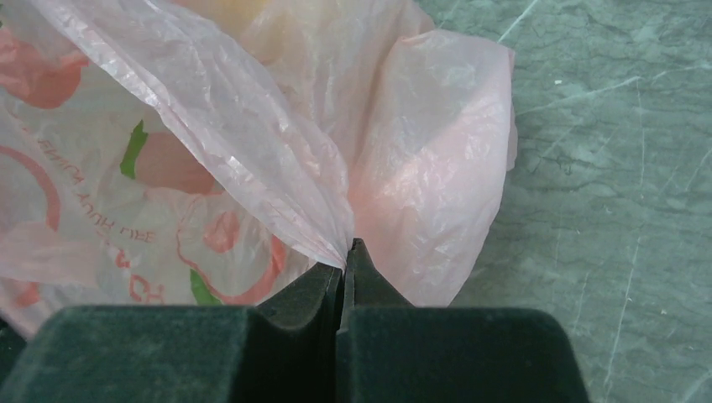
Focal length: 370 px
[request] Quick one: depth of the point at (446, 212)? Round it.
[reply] ~18 cm
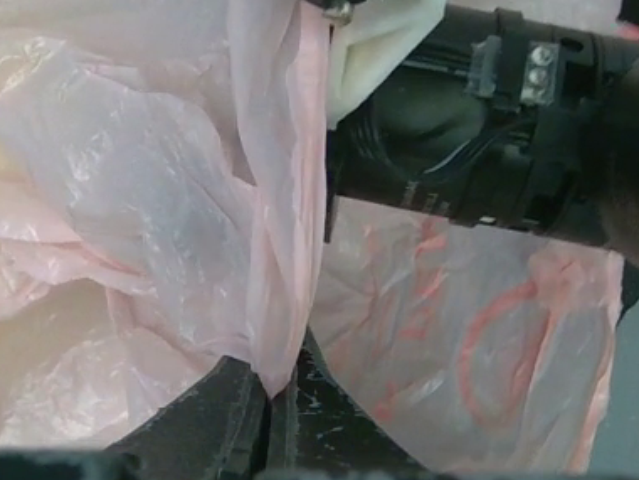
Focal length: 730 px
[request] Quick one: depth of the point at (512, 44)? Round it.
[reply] ~17 cm
